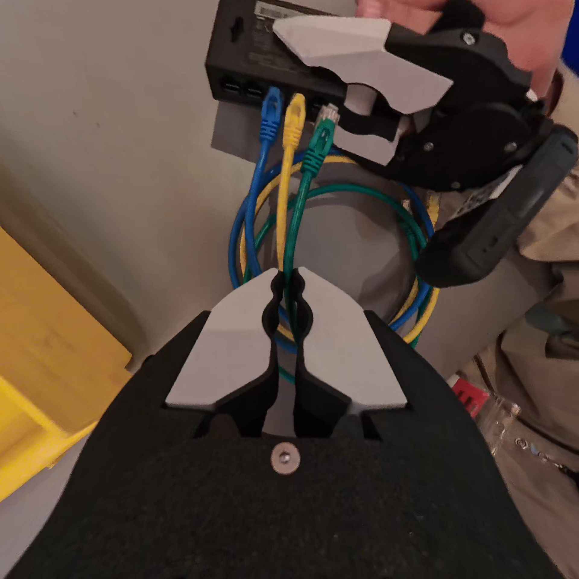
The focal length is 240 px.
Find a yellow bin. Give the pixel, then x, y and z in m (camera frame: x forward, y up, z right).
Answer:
(47, 360), at (0.116, -0.034, -0.116)

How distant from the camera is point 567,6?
12.3 cm

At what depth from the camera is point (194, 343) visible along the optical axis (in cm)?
8.0

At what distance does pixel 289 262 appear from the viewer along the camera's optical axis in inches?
5.28

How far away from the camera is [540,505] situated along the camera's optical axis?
0.737 feet

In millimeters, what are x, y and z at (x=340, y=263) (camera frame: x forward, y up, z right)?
(227, 24, 47)

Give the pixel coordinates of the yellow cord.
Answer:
(294, 122)

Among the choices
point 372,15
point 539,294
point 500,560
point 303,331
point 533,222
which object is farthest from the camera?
point 539,294

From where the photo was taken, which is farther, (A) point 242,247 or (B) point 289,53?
(A) point 242,247

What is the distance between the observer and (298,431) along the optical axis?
236mm

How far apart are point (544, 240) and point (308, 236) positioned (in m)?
0.232

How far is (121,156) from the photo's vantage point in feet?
0.587

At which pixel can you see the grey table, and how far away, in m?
[109, 141], 0.176 m

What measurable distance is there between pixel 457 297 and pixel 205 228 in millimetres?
263

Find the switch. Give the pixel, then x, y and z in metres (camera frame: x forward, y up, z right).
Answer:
(251, 59), at (0.139, 0.131, -0.022)

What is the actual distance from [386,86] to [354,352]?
0.491 ft

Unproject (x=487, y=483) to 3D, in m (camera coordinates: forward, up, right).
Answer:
(0.049, -0.039, 0.040)

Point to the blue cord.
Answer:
(269, 116)

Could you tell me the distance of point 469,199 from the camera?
0.556 feet

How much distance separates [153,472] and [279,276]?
8.8 centimetres

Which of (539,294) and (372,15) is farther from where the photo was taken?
(539,294)

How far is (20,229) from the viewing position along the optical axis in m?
0.170

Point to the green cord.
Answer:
(293, 225)
